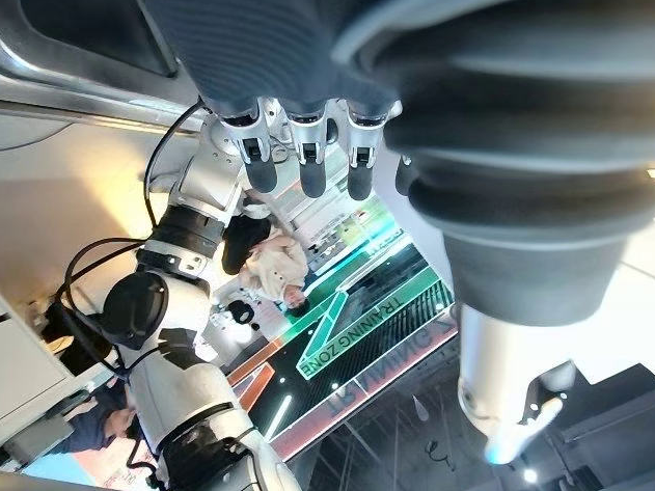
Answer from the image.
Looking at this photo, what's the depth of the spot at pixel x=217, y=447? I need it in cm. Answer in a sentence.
The camera is separated from the spot at pixel x=217, y=447 by 23.2cm.
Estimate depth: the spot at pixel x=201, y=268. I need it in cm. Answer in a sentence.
The depth of the spot at pixel x=201, y=268 is 34.2cm.
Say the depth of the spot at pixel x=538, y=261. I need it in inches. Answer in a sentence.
The range from the camera to the spot at pixel x=538, y=261 is 2.6in.
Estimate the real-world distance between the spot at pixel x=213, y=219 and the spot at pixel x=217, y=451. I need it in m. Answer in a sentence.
Between the spot at pixel x=213, y=219 and the spot at pixel x=217, y=451, the distance is 0.217m.
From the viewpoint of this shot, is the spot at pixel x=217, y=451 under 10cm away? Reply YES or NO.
NO
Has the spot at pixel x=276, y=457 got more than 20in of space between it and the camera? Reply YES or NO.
NO
